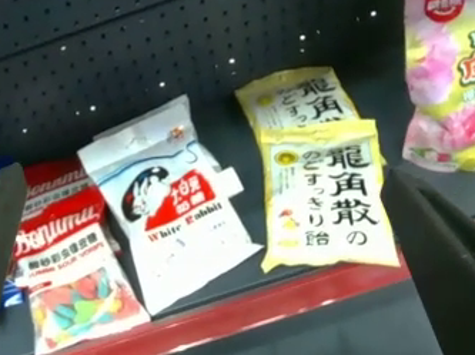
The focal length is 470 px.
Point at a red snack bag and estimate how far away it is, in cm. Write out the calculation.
Pixel: (84, 307)
Opposite edges: (27, 289), (115, 255)
Size in pixels = √((115 − 27)² + (289 − 255)²) = 94 px
Real size ≈ 10.2 cm
Distance from the camera = focal length × real size / size in pixels = 470 × 10.2 / 94 = 51.0 cm
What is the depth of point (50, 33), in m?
0.527
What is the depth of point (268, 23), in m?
0.570
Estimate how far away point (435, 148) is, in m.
0.495
